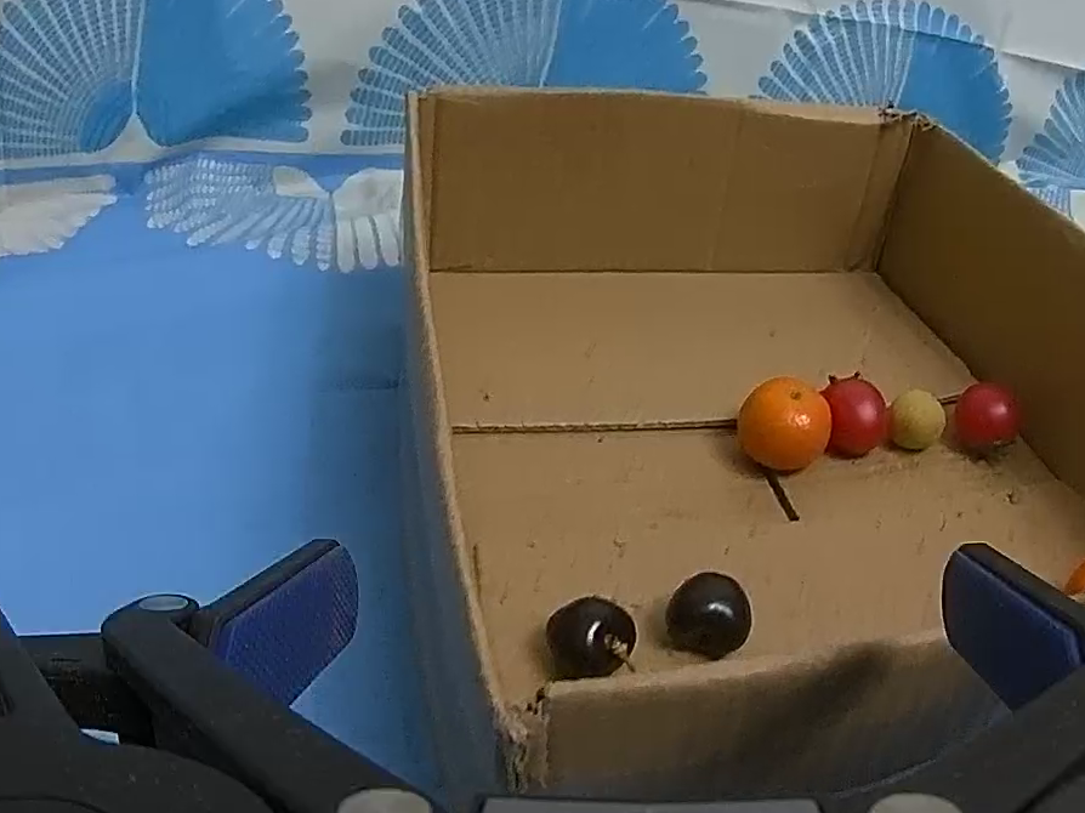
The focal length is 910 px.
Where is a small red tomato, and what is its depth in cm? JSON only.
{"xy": [859, 418], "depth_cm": 38.3}
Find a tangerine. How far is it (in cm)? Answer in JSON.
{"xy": [785, 418], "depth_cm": 36.7}
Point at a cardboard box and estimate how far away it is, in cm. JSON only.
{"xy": [617, 263], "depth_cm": 49.7}
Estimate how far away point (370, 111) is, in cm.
60.6
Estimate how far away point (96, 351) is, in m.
0.410
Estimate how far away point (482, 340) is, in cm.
42.7
